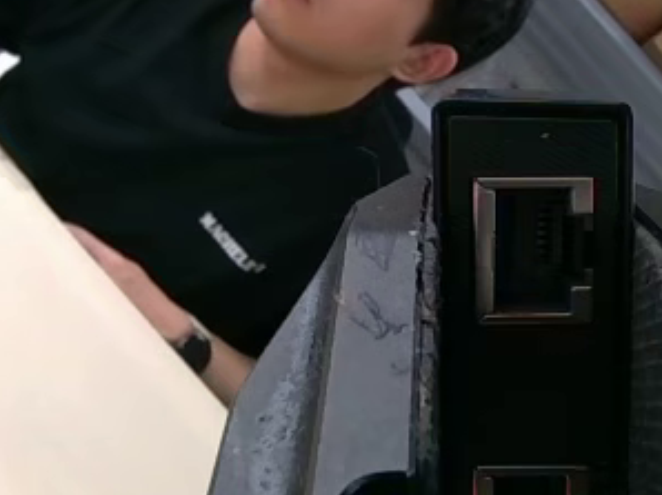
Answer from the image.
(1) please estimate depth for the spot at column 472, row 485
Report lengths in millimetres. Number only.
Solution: 86
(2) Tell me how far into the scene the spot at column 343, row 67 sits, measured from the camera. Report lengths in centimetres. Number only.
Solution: 81.5
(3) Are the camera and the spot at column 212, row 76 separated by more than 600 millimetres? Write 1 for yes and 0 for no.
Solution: 1
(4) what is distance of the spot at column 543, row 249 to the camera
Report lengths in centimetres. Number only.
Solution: 8.4
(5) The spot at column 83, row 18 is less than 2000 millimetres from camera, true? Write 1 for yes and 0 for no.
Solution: 1
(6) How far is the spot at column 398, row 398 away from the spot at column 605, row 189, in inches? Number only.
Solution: 1.3
